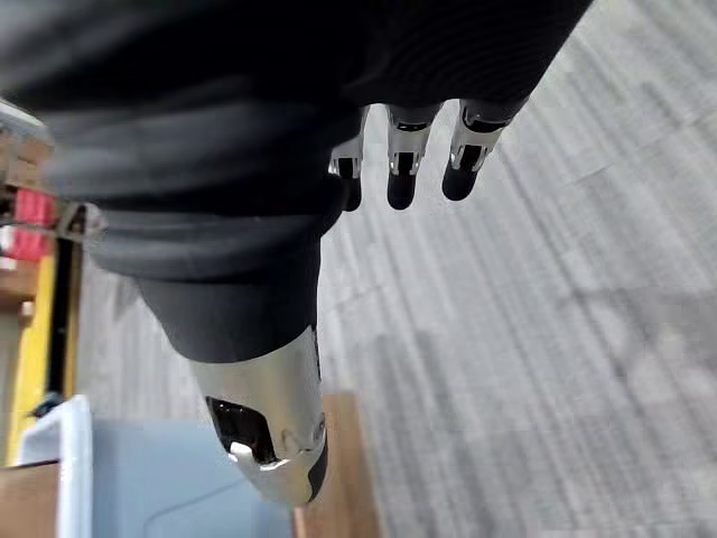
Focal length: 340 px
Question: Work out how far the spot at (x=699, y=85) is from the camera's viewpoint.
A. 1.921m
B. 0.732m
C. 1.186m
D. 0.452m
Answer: D.

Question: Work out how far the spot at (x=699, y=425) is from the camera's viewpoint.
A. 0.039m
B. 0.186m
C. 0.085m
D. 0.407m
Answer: D.

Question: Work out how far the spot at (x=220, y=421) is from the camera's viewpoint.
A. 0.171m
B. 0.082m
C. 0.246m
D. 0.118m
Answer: B.

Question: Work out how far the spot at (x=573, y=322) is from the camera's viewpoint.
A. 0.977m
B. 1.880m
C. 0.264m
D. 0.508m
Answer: D.

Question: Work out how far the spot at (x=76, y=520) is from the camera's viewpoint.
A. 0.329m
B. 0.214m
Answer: A.

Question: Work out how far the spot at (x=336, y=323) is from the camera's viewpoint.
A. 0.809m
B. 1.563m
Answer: A.

